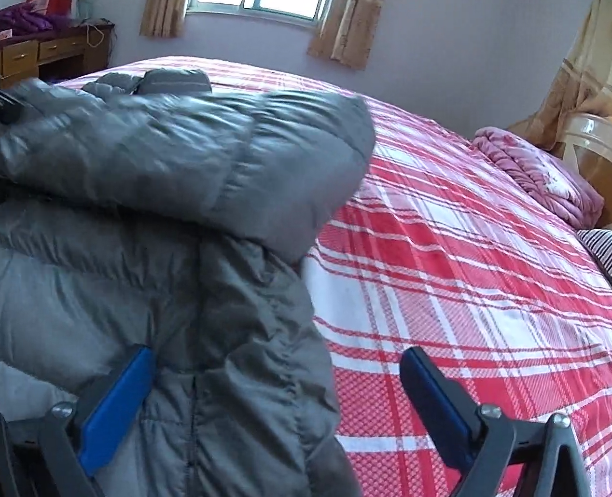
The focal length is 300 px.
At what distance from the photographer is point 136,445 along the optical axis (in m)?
0.070

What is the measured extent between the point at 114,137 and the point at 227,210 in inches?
3.01

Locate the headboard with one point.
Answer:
(611, 160)

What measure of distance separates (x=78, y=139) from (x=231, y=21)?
6.958 ft

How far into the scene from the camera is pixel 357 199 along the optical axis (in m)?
0.284

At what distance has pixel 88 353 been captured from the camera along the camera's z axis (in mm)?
83

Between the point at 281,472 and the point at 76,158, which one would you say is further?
the point at 76,158

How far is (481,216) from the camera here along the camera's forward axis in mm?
375

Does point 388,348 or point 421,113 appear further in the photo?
point 421,113

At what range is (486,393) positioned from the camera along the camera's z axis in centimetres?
14.3

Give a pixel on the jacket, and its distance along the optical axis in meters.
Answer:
(43, 296), 0.089 meters

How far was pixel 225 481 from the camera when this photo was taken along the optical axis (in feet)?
0.222

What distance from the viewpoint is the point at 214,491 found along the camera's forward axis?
65mm

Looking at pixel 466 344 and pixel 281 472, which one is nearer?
pixel 281 472

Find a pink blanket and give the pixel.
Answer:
(539, 171)

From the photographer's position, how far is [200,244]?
129 mm

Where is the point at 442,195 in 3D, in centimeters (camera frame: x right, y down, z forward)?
(19.3, -7.5, 38.2)

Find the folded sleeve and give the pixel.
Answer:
[187, 151]

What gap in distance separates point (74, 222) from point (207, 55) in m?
2.158

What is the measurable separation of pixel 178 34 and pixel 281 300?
222.0cm

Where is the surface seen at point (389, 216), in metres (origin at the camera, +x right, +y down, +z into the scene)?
(0.080, -0.031, 0.274)
